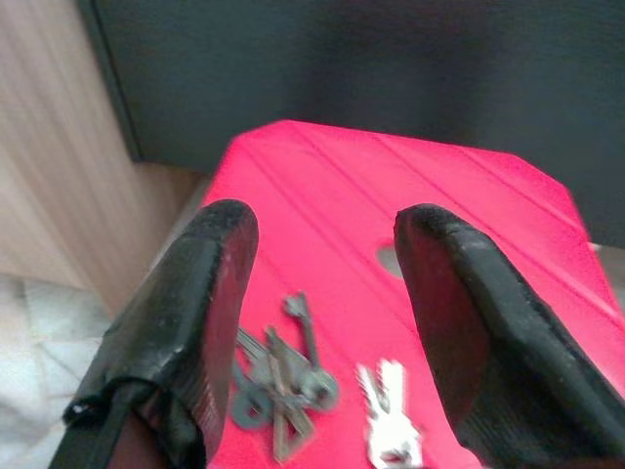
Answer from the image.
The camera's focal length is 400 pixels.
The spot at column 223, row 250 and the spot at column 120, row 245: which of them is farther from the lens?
the spot at column 120, row 245
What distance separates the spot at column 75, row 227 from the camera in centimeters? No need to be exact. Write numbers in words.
fifty-four centimetres
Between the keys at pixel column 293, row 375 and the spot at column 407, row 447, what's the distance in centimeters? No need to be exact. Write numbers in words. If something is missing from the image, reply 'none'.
five centimetres
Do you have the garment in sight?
no
